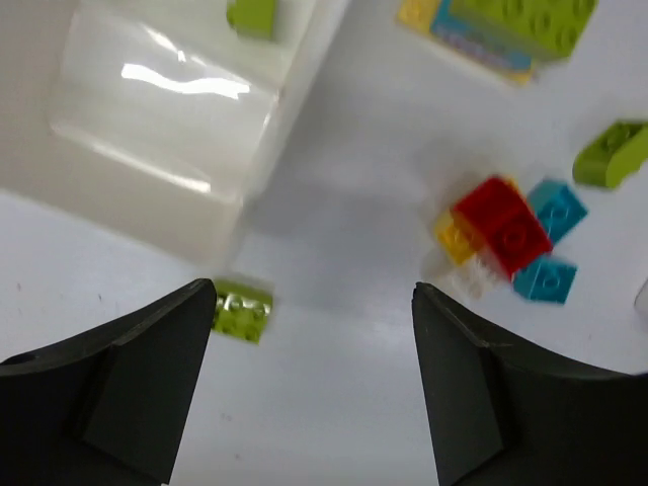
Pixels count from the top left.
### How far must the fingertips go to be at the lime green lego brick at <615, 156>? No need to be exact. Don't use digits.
Two hundred thirty-five millimetres

